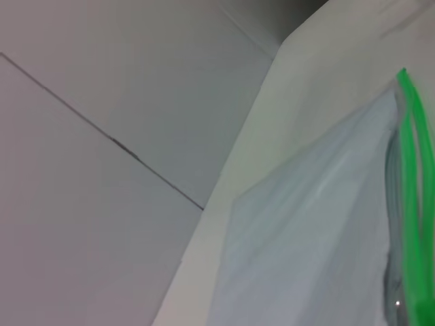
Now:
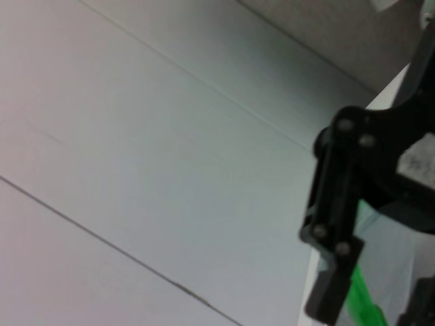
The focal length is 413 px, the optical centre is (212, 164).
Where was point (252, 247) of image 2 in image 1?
[187, 121]
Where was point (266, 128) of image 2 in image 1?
[220, 17]
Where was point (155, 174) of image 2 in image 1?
[102, 38]
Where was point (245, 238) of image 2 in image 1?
[181, 112]
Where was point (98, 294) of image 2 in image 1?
[37, 134]
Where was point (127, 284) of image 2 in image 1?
[65, 131]
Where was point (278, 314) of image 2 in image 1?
[200, 178]
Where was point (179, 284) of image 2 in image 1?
[114, 140]
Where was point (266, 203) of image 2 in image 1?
[207, 86]
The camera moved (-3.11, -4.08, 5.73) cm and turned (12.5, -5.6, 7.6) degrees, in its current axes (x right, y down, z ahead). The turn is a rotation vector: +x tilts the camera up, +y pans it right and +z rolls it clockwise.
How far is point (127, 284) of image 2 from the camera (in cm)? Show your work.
Match in image 1: (65, 131)
Lens distortion: small
Corrected for the turn = (65, 131) rotated by (-12.5, 5.6, -7.6) degrees = (111, 238)
Shift in y = 238 - 284 = -46 px
Pixels from centre = 238 - 164 = 74 px
Depth = (focal length * move down - pixels from centre * move ahead) / shift = (413 * (-4.08) - 74 * 5.73) / (-46) = (-1685.04 - 424.02) / (-46) = -2109.06 / (-46) = 45.8 cm
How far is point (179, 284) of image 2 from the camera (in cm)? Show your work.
Match in image 1: (114, 140)
Lens distortion: small
Corrected for the turn = (114, 140) rotated by (-12.5, 5.6, -7.6) degrees = (158, 241)
Shift in y = 241 - 284 = -43 px
Pixels from centre = 241 - 164 = 77 px
Depth = (focal length * move down - pixels from centre * move ahead) / shift = (413 * (-4.08) - 77 * 5.73) / (-43) = (-1685.04 - 441.21) / (-43) = -2126.25 / (-43) = 49.4 cm
